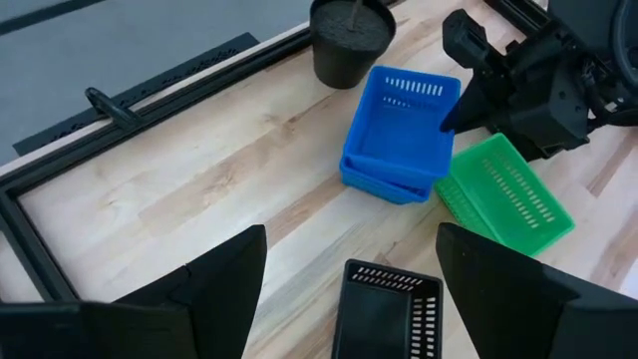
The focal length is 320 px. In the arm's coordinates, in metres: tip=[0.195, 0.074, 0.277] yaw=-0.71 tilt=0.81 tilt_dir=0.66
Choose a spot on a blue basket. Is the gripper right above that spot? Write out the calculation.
Blue basket: pixel (397, 150)
Where the gripper would land: (279, 306)
Offset right in the image ≈ 0.154 m
Offset up in the image ≈ 0.212 m
Image right, in the arm's axes = (cos(yaw), sin(yaw)) = (cos(-0.71), sin(-0.71)) = (0.758, -0.652)
Image up, in the arm's axes = (-sin(yaw), cos(yaw)) = (0.652, 0.758)
Move = offset right × image right + offset up × image up = 0.154 × (0.758, -0.652) + 0.212 × (0.652, 0.758) = (0.255, 0.060) m
Target = tip + move = (0.195, 0.074) + (0.255, 0.060) = (0.450, 0.134) m
Distance to move = √(0.255² + 0.060²) = 0.262 m
Lined up (within 0.02 m)? 0.262 ≥ 0.02, so no
